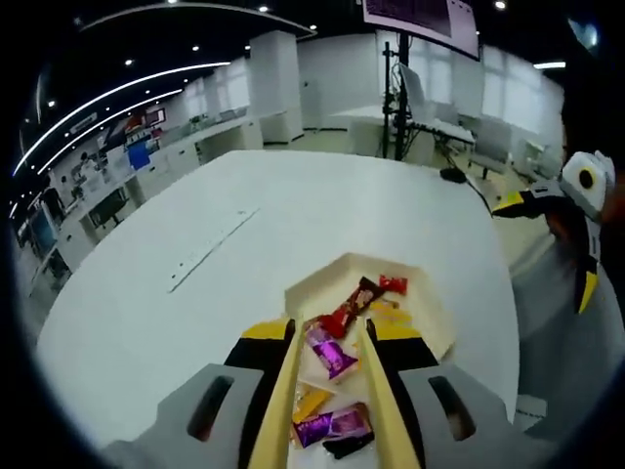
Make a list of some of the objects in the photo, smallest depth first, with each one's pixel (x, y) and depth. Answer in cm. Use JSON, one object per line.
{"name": "yellow wrapped candy", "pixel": [313, 398], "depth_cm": 16.3}
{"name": "purple wrapped candy", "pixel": [337, 362], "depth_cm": 19.3}
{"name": "yellow wrapped candy", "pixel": [392, 315], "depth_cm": 23.1}
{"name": "red wrapped candy", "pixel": [337, 323], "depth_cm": 23.5}
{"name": "yellow wrapped candy", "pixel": [382, 304], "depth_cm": 24.7}
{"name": "red wrapped candy", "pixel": [398, 285], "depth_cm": 27.4}
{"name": "beige octagonal tray", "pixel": [322, 291], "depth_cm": 28.6}
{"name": "computer monitor", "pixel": [421, 110], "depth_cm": 68.6}
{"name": "white desk", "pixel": [365, 125], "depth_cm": 196.4}
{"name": "gray office chair", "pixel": [448, 113], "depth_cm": 329.2}

